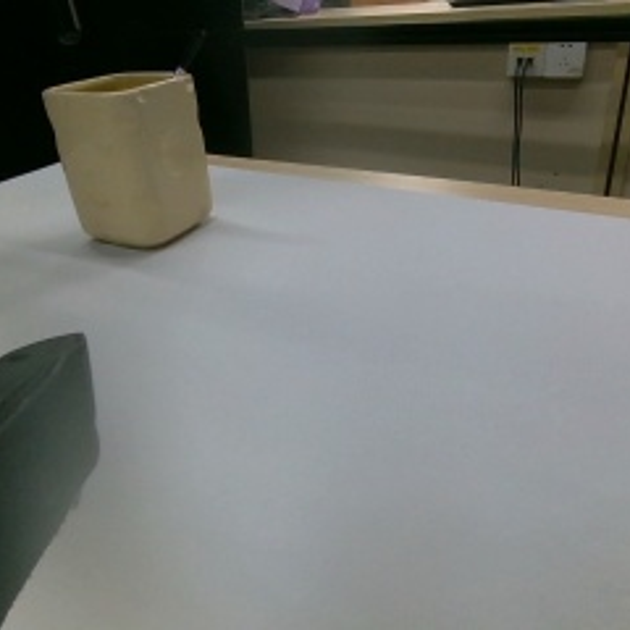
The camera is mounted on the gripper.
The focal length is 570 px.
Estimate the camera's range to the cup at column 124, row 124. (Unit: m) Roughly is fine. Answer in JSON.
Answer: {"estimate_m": 0.36}
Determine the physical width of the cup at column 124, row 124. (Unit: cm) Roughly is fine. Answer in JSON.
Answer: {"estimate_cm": 10}
